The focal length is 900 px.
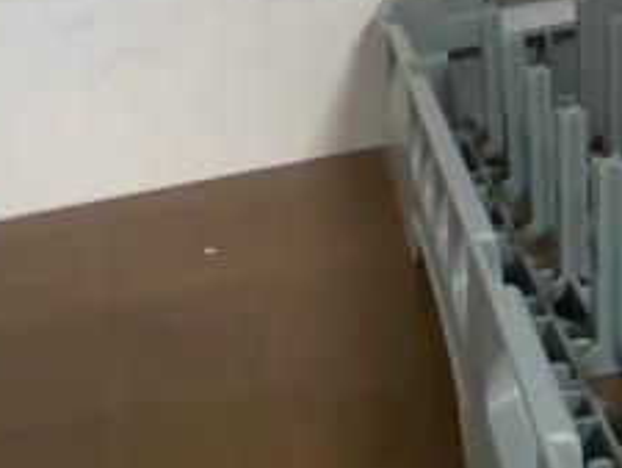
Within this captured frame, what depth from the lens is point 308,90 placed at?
0.600 m

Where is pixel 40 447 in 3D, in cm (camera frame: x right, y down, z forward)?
(-12.3, 9.6, 39.1)

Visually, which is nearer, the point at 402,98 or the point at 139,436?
the point at 139,436

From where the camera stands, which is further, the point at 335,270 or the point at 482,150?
the point at 482,150

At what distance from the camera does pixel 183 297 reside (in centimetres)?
48.9

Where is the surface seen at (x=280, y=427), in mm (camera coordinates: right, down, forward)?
(-14, 82, 378)

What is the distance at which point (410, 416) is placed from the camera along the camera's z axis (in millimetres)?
373

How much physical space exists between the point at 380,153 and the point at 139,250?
178 mm

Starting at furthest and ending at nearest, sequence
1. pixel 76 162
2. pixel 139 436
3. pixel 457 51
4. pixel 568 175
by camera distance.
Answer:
pixel 76 162
pixel 457 51
pixel 568 175
pixel 139 436

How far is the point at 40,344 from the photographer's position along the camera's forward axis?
469mm

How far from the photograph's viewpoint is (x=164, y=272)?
1.700 feet

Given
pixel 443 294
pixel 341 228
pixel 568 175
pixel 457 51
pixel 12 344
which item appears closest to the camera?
pixel 443 294

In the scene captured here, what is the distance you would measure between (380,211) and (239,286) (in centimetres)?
10.2

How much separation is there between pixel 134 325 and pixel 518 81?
0.828 feet

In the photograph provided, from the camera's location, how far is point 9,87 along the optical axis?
584 millimetres

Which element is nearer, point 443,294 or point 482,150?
point 443,294

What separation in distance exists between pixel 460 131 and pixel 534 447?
353 millimetres

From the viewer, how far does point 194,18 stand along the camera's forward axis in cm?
57.3

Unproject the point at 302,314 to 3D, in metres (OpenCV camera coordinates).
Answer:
(-0.005, 0.041, 0.455)

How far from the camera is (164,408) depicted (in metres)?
0.402

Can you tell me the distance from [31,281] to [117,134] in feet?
0.406

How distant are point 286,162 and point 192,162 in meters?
0.065

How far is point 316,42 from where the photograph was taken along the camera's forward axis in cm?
58.6
